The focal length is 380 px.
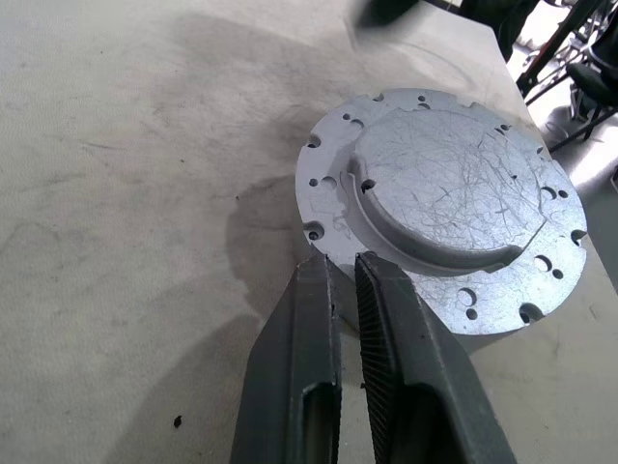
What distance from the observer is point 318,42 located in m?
0.247

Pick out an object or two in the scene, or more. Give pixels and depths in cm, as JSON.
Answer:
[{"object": "lid", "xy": [444, 207], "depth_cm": 11.6}]

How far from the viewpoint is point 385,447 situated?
6.6 centimetres

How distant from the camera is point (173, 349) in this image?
0.106 metres

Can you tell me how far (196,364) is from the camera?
0.345ft

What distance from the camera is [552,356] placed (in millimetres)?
130

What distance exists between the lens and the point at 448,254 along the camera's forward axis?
0.108 meters

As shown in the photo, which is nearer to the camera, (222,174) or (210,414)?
(210,414)

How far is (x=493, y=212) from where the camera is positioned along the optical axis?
119 mm

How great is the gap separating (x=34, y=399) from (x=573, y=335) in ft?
0.559

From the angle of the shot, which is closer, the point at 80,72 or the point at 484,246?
the point at 484,246

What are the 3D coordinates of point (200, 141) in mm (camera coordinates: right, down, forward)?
(-47, -39, 161)

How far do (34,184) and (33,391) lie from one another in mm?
71

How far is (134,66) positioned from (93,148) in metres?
0.060

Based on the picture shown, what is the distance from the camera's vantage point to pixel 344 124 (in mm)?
142

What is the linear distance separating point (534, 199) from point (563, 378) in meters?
0.061

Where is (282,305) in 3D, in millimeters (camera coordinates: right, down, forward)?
(-6, 14, 76)
